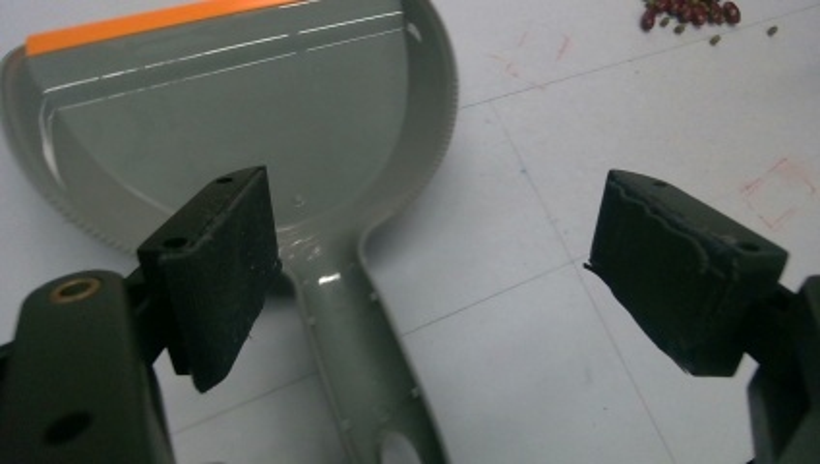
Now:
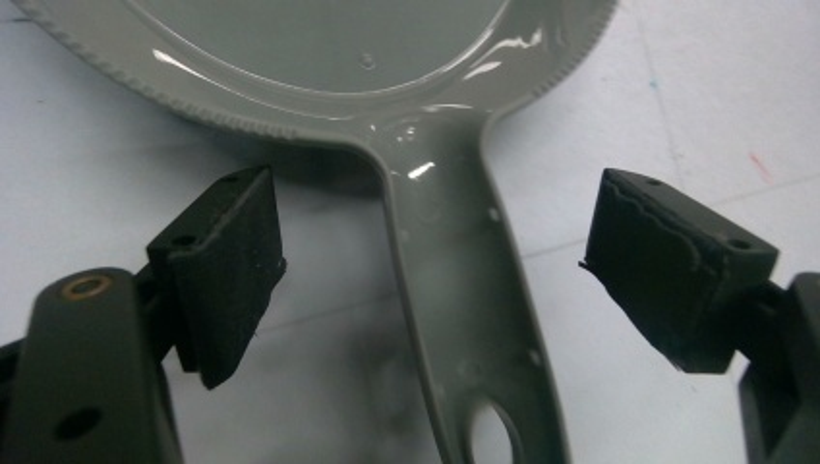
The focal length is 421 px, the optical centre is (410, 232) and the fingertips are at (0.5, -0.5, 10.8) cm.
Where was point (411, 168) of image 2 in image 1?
[317, 276]
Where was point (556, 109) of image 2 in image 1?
[444, 205]
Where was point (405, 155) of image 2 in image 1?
[313, 269]
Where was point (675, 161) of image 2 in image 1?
[553, 225]
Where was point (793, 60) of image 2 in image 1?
[639, 131]
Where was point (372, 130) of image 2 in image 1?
[291, 257]
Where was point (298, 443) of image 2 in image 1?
out of view
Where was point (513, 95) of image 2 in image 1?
[386, 208]
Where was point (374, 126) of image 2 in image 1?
[292, 254]
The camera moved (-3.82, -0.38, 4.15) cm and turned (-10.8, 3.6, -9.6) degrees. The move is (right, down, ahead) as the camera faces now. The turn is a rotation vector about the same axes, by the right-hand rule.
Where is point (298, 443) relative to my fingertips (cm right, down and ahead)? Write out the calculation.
Same point in image 1: out of view, so can't triangulate
Depth by eye ≈ 11.4 cm
Right of the camera = (x - centre x) * depth / focal length = (298 - 410) * 11.4 / 421 = -3.0 cm
Down from the camera = (y - centre y) * depth / focal length = (443 - 232) * 11.4 / 421 = 5.7 cm
Offset = (right, down, depth) - fingertips = (-3.0, 5.7, 11.4) - (0.5, -0.5, 10.8) = (-3.5, 6.2, 0.6) cm
Would the fingertips close on that exact spot? no
